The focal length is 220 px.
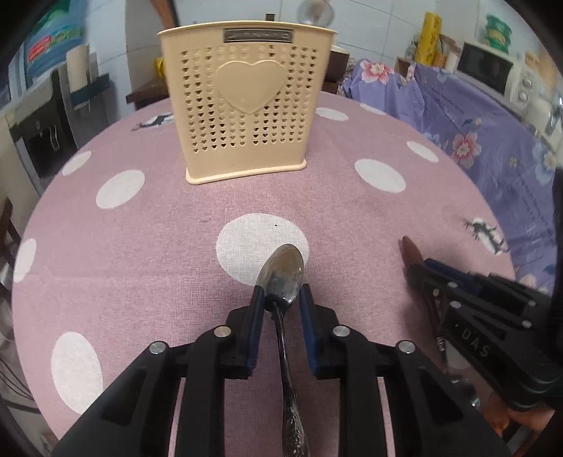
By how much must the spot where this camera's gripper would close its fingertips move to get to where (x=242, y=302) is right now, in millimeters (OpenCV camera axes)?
(-26, 10, 8)

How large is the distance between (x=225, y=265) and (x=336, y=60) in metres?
0.750

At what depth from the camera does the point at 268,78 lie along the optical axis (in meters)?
0.141

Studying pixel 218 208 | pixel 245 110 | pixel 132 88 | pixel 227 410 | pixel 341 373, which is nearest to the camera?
pixel 341 373

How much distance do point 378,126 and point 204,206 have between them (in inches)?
14.67

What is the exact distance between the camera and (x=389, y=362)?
0.064 m

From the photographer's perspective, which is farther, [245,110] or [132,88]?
[132,88]

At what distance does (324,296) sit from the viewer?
14.6 cm

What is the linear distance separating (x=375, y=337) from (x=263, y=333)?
0.077 meters

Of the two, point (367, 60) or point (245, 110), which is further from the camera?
point (367, 60)

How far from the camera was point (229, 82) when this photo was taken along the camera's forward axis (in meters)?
0.135

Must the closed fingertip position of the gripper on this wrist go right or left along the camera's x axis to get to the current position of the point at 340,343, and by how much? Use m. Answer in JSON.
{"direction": "right", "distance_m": 0.022}

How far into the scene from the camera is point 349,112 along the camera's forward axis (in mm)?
393

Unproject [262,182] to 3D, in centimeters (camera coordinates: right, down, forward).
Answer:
(-2.0, -5.4, 21.6)

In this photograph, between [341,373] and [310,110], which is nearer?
[341,373]

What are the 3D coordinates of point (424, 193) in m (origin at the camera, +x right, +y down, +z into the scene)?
(0.191, -0.057, 0.239)

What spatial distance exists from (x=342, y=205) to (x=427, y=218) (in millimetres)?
109

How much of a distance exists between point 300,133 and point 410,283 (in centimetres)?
17.4

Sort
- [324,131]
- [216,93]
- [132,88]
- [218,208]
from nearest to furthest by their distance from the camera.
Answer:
[216,93] → [218,208] → [324,131] → [132,88]

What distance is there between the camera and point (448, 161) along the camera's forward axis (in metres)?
0.326

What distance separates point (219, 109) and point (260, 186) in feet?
0.284

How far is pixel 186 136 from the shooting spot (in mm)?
164

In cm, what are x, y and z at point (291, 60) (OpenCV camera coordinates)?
(0.8, -14.2, 13.2)

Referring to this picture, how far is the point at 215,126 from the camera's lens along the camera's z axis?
167mm

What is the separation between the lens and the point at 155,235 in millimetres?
165

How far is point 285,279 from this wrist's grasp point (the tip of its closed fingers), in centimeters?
0.8

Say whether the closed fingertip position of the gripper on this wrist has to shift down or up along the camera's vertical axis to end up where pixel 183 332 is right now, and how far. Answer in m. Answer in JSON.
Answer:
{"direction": "down", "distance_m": 0.028}
